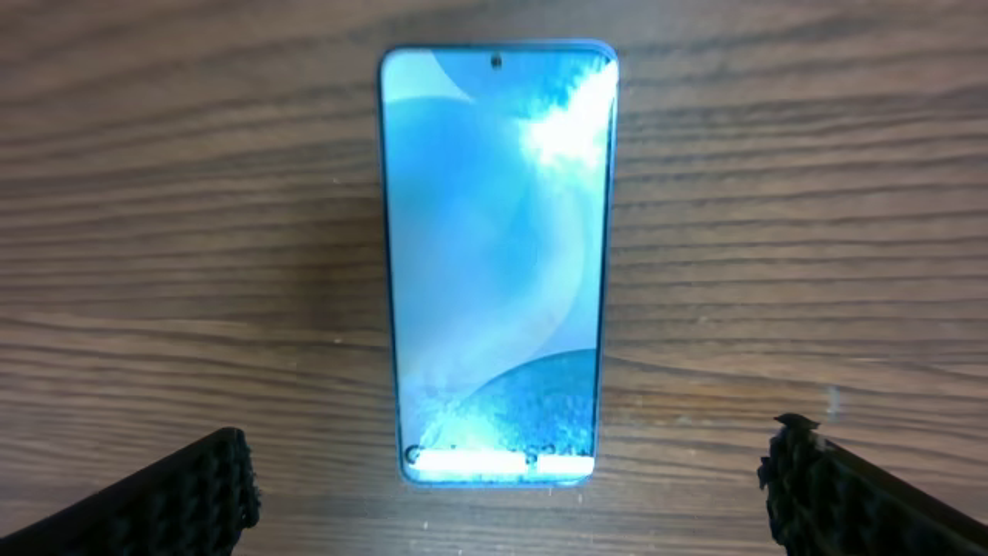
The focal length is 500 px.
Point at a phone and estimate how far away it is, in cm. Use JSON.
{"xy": [499, 110], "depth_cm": 16.0}
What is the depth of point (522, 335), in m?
0.179
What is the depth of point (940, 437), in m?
0.201
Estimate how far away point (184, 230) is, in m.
0.176
